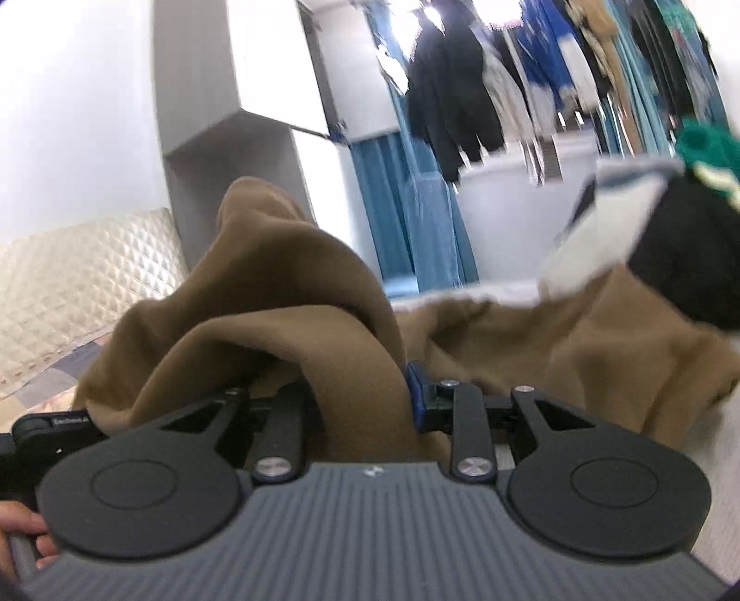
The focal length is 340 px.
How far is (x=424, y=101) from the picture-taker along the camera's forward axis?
1313 mm

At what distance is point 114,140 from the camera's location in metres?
1.04

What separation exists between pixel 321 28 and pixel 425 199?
1.69 meters

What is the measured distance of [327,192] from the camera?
6.035 ft

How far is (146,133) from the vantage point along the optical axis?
3.976 feet

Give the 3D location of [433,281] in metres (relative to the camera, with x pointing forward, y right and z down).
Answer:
(1.769, 0.285, -0.067)

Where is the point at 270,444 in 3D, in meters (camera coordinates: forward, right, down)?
(0.062, -0.022, 0.030)

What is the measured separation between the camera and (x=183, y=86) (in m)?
1.14

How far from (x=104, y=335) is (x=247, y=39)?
140.7 cm

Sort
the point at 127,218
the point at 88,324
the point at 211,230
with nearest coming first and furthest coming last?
the point at 88,324 < the point at 127,218 < the point at 211,230

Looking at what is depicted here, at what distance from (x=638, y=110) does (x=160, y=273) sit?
7.327 ft

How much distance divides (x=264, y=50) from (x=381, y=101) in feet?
3.18

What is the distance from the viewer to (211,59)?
1092 mm

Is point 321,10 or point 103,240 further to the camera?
point 321,10

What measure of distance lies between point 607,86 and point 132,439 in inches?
68.49

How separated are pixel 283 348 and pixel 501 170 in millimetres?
2388

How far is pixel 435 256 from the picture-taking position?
178.0 centimetres

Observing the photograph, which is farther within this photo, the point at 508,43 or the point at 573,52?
the point at 508,43

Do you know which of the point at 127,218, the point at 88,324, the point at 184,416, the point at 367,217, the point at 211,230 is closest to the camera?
the point at 184,416

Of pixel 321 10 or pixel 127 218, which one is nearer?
pixel 127 218

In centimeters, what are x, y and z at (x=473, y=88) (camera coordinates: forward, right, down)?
(122.6, 40.2, -86.9)

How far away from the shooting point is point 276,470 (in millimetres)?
55

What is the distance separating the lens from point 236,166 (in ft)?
5.20
